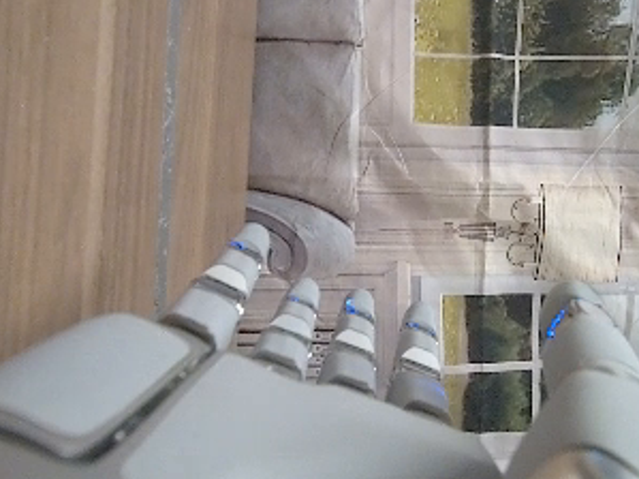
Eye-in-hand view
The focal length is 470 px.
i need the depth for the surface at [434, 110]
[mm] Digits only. 564
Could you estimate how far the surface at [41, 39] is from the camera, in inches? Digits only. 6.8
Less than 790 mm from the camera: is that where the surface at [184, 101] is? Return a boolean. true
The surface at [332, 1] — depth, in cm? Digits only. 56.9
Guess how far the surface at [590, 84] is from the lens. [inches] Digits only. 21.4
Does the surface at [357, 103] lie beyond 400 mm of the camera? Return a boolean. true
